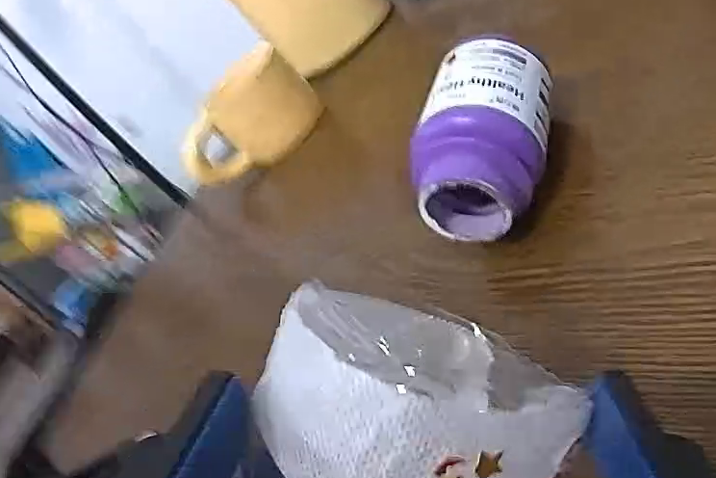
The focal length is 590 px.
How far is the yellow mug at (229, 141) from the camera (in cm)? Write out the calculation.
Real span ≈ 13.7 cm
Endpoints: (193, 179), (296, 73)
Apparent span = sqrt((296 - 193)^2 + (179 - 73)^2) = 148 px
Depth = focal length * real span / apparent span = 590 * 13.7 / 148 = 54.6 cm
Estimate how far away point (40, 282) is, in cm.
242.1
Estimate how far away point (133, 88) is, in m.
1.43
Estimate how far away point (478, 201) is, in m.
0.27
